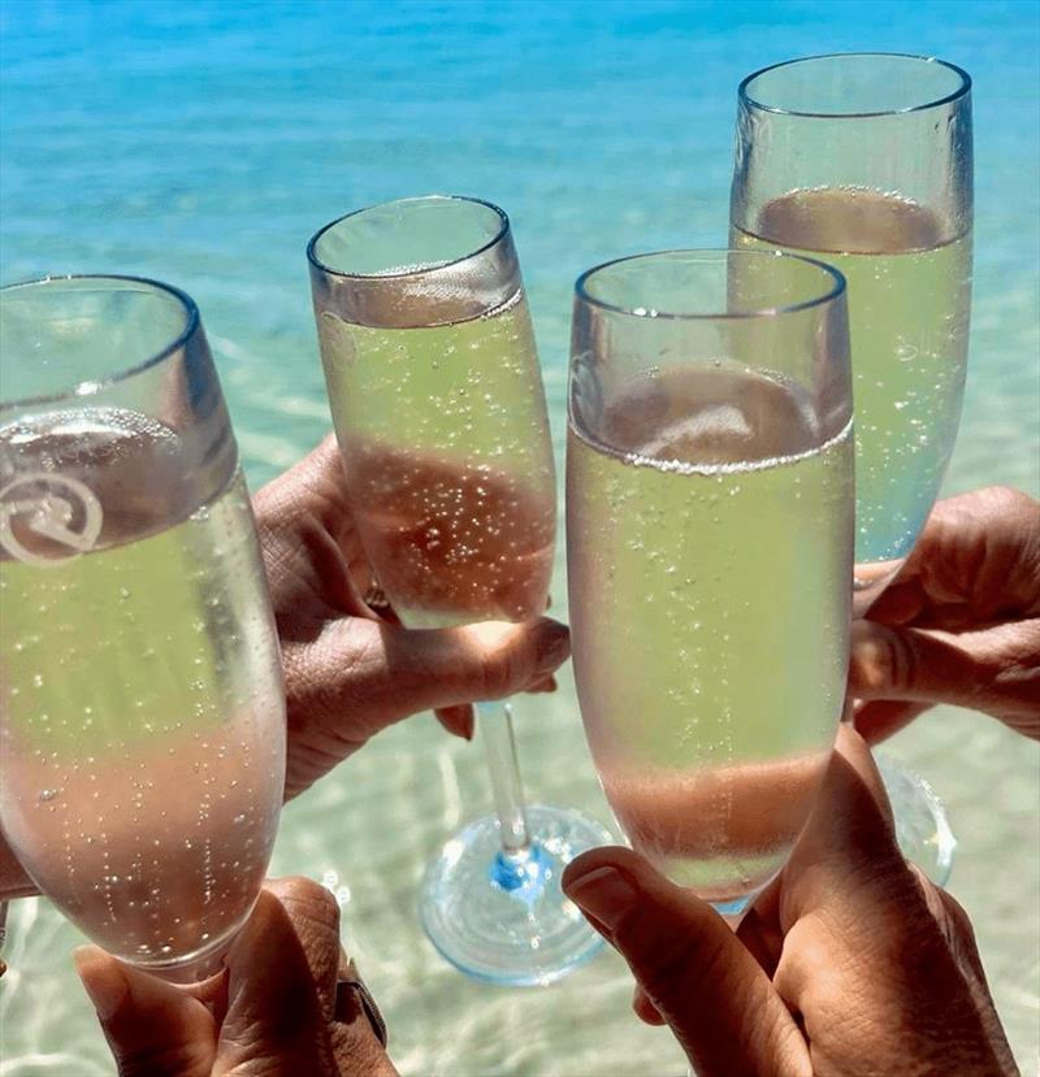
(1) Which would the camera see as farther away: the glass rim located at (718, 315) or the glass base located at (512, 900)?
Solution: the glass base
(2) What is the length of the glass rim located at (718, 315) at its widest or tallest, whichever is longer, in cm?
Solution: 5.1 centimetres
(3) What length does the champagne flute located at (906, 287) have, in cm?
Solution: 19.1 centimetres
